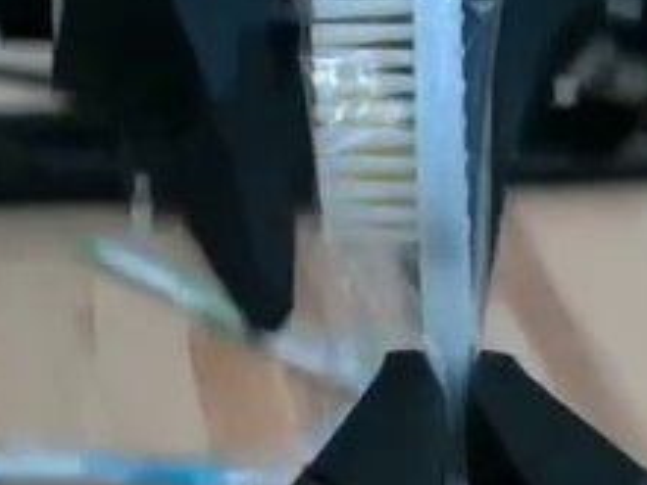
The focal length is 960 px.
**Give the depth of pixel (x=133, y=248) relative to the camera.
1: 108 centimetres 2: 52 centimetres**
2: 52 centimetres

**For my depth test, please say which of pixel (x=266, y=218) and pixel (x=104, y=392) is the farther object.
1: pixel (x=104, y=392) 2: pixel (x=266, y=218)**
1: pixel (x=104, y=392)

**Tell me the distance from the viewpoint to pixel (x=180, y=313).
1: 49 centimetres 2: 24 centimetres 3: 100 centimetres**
1: 49 centimetres

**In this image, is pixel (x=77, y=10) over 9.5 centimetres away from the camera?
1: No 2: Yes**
2: Yes

